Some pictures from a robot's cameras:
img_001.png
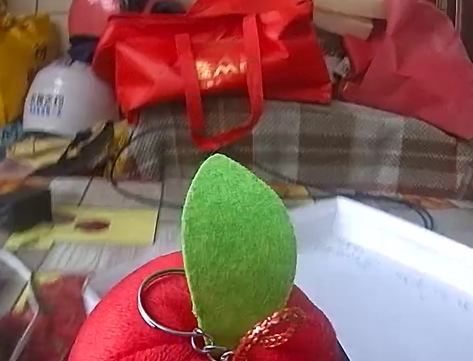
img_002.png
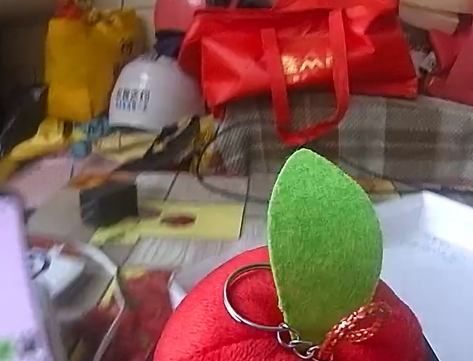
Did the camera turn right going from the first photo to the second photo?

no

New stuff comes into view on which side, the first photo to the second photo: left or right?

left

